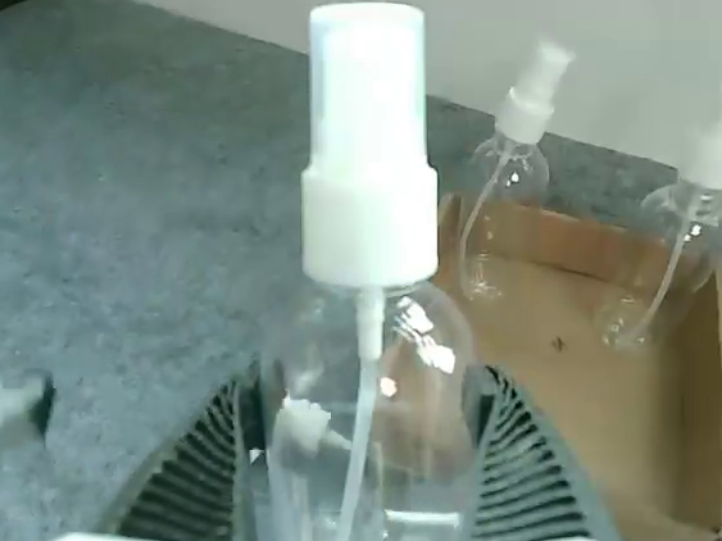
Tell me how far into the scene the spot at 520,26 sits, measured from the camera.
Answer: 40.1 centimetres
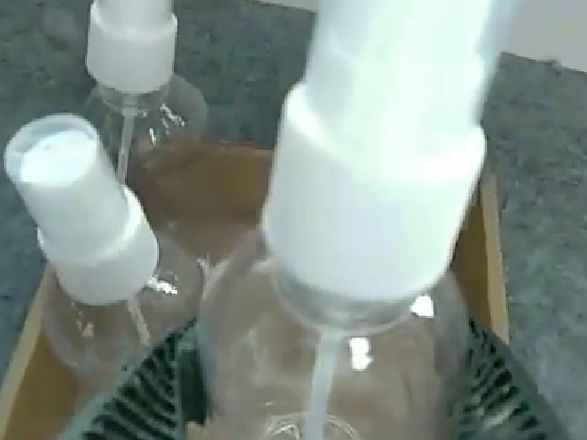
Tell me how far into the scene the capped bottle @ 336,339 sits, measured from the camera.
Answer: 8.8 centimetres
